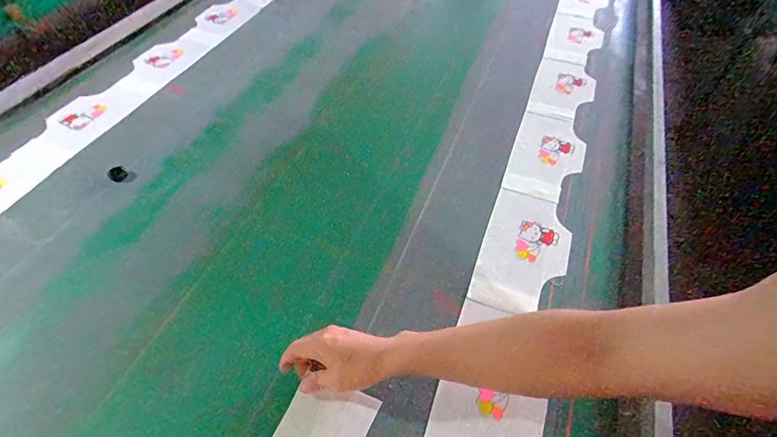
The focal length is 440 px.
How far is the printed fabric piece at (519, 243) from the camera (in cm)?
71.1
